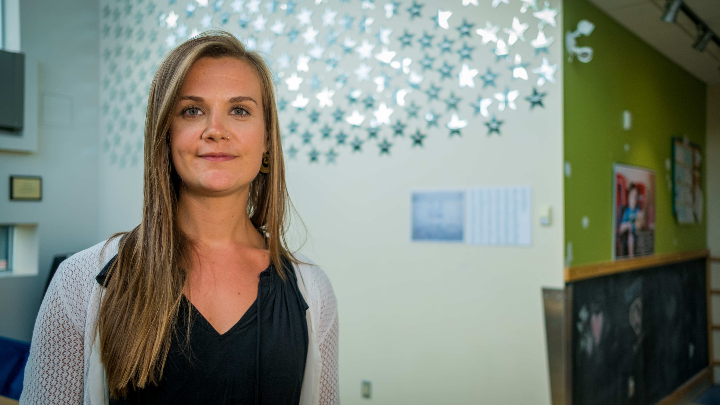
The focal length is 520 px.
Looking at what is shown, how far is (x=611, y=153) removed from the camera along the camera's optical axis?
3516 millimetres

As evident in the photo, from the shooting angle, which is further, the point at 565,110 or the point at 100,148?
the point at 100,148

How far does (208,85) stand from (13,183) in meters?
4.14

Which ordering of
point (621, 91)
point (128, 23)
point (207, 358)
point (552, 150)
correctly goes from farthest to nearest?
point (128, 23), point (621, 91), point (552, 150), point (207, 358)

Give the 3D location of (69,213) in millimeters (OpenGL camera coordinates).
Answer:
(-2644, -103, -4727)

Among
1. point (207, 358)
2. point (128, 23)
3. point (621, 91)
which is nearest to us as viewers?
point (207, 358)

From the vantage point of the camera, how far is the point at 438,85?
3059 millimetres

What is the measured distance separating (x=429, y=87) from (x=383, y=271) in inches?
45.6

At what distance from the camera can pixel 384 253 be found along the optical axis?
326 centimetres

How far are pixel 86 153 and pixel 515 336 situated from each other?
415 cm

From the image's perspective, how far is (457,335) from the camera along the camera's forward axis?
296cm

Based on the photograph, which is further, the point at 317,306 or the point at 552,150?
the point at 552,150

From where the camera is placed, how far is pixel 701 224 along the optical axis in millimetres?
5477

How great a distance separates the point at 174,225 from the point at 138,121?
388 cm

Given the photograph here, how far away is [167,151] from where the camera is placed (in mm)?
1058

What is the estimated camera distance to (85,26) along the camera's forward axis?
15.9 ft

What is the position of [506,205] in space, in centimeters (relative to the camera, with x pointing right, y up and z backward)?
(80, -2, -284)

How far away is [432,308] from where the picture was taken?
10.0 ft

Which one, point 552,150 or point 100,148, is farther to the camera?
point 100,148

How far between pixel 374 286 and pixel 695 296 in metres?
3.78

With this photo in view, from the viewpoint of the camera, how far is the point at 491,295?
2.88 m

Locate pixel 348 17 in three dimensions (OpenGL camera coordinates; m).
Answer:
(-0.08, 1.20, -3.38)

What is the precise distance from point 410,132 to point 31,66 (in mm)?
3343
